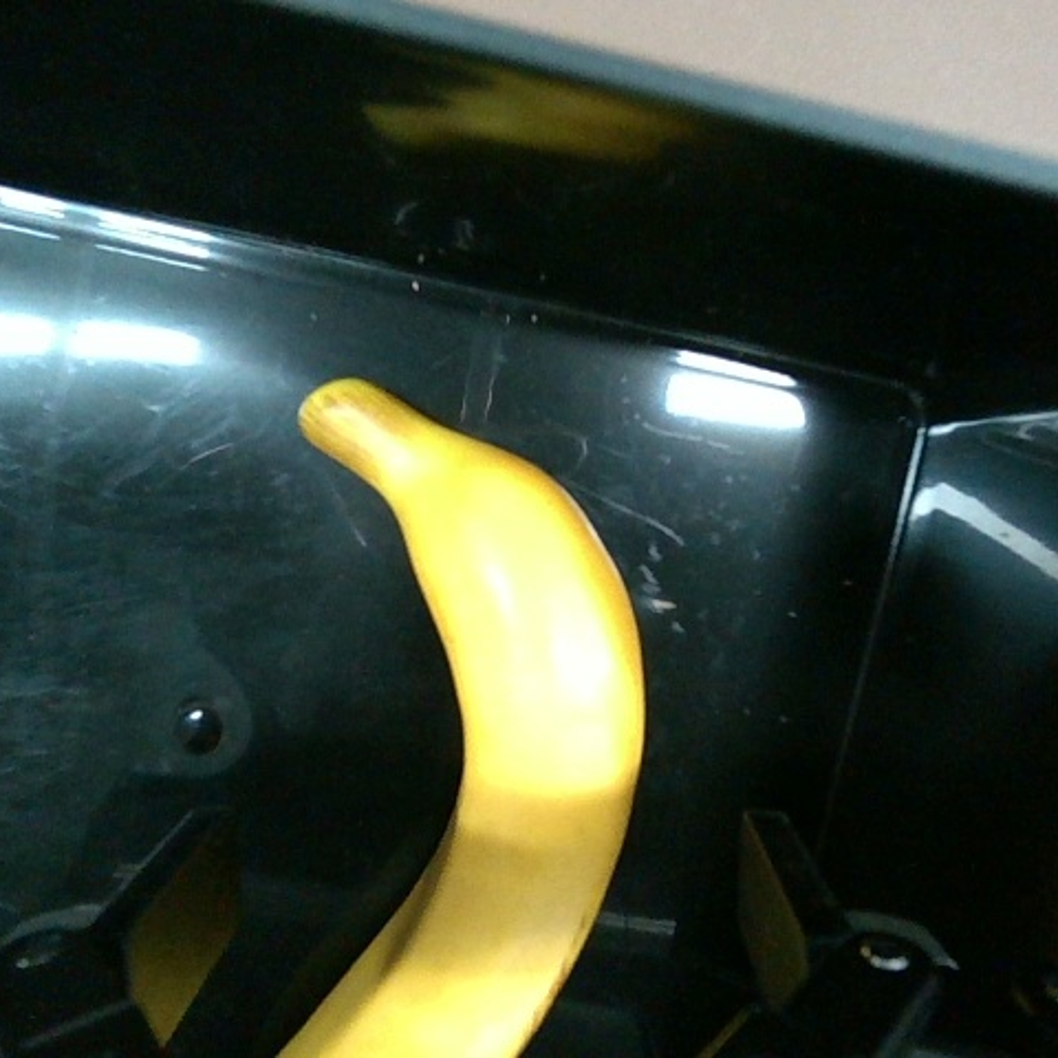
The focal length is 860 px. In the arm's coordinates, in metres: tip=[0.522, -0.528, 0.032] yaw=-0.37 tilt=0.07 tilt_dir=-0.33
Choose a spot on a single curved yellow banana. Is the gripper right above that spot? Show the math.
Single curved yellow banana: at (525, 752)
Where the gripper would land: (489, 861)
Gap right in the picture ≈ 0.007 m
Gap up in the picture ≈ 0.023 m
Picture right, in the arm's axes = (cos(yaw), sin(yaw)) = (cos(-0.37), sin(-0.37)) = (0.932, -0.362)
Picture up, in the arm's axes = (-sin(yaw), cos(yaw)) = (0.362, 0.932)
Move = gap right × picture right + gap up × picture up = 0.007 × (0.932, -0.362) + 0.023 × (0.362, 0.932) = (0.015, 0.019) m
Target = tip + move = (0.522, -0.528) + (0.015, 0.019) = (0.537, -0.509) m
Length of the move = √(0.015² + 0.019²) = 0.024 m
Lined up (within 0.02 m)? 0.024 ≥ 0.02, so no
